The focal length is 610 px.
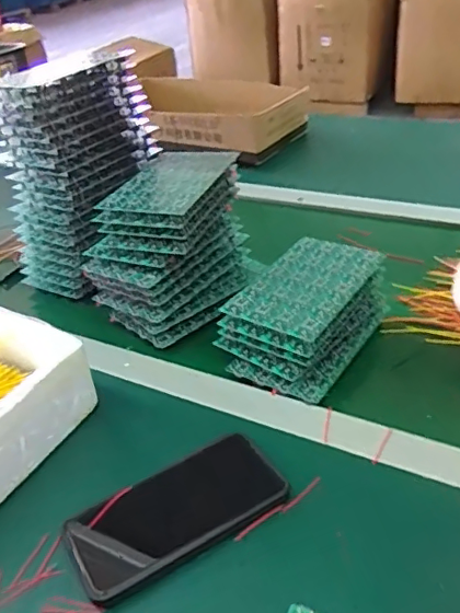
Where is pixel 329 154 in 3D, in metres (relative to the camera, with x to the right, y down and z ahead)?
(0.189, -0.290, 1.167)

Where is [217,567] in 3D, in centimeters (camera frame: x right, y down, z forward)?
(-0.9, 19.2, 45.2)

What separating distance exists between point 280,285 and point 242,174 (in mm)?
496

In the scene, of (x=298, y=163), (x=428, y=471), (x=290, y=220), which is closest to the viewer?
(x=428, y=471)

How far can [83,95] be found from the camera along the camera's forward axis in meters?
0.745

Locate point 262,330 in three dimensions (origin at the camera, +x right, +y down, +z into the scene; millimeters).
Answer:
(31, 22, 586)

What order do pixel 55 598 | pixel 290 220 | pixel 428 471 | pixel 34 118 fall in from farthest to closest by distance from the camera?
pixel 290 220
pixel 34 118
pixel 428 471
pixel 55 598

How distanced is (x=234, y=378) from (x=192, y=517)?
176 millimetres

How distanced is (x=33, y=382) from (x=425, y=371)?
0.365 meters

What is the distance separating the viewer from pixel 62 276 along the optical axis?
77.9 centimetres

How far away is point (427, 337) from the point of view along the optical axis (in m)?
0.618

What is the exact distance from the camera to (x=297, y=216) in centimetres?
95.4

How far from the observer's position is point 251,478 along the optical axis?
0.491 meters

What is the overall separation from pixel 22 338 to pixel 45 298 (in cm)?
23.3

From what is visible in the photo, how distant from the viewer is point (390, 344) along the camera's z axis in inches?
25.08

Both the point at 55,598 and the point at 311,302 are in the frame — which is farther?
the point at 311,302

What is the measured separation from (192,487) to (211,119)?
786mm

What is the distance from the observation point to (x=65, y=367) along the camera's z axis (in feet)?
1.749

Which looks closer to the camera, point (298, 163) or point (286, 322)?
point (286, 322)

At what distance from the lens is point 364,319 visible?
653mm

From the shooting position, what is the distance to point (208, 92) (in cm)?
142.7

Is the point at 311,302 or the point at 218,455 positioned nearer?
the point at 218,455

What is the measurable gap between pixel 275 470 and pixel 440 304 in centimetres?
29.0
